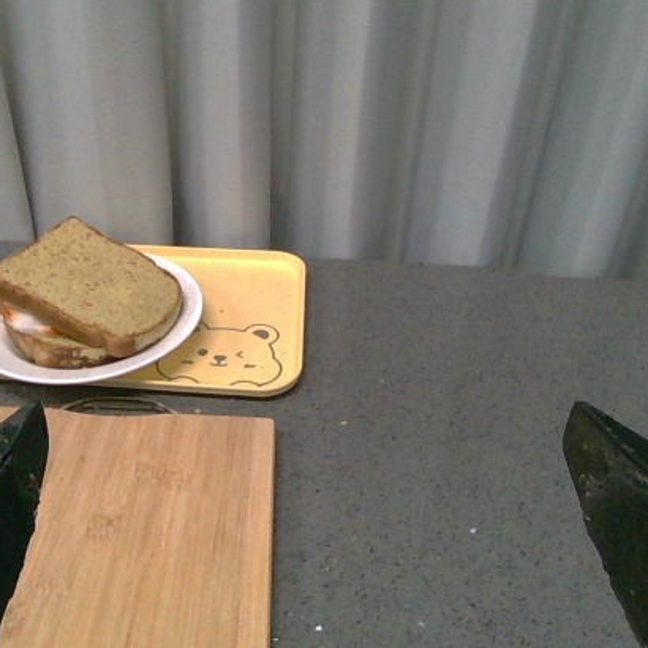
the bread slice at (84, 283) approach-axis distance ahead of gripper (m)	0.372
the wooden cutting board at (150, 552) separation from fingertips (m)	0.305
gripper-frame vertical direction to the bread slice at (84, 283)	down
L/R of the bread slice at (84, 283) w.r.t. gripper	left
